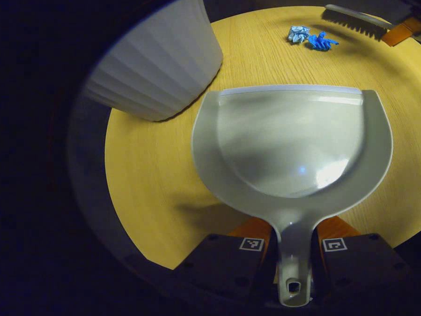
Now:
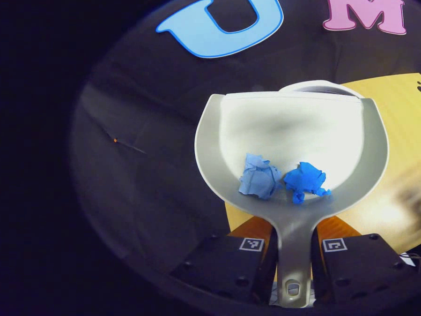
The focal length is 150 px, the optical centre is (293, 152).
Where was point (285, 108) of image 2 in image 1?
moved
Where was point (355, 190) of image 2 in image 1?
moved
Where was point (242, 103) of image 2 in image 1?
moved
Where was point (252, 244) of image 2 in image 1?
on the gripper
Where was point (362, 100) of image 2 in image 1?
moved
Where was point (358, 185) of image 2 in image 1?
moved
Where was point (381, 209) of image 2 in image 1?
hidden
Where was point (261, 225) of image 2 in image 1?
on the gripper
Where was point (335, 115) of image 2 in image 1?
moved
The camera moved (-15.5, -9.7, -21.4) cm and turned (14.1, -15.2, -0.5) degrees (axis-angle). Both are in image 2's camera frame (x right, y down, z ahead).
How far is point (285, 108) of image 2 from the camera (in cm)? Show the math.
Same point in image 1: it moved, so can't triangulate
Estimated depth ≈ 15.9 cm
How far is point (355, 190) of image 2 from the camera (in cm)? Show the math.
Same point in image 1: it moved, so can't triangulate
Estimated depth ≈ 13.1 cm
